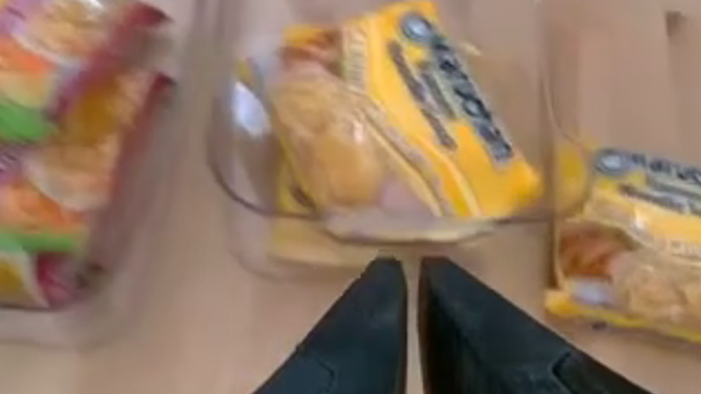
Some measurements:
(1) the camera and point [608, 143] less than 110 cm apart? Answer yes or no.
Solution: Yes.
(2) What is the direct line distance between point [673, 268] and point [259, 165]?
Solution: About 23.0 cm.
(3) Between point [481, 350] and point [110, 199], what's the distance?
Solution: About 29.9 cm.
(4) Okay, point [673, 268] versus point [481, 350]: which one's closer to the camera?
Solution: Point [481, 350].
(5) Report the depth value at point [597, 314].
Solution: About 37.8 cm.
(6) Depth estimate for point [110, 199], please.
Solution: About 34.4 cm.
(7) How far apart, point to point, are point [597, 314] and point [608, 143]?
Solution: About 12.6 cm.
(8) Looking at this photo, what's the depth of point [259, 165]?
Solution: About 40.5 cm.
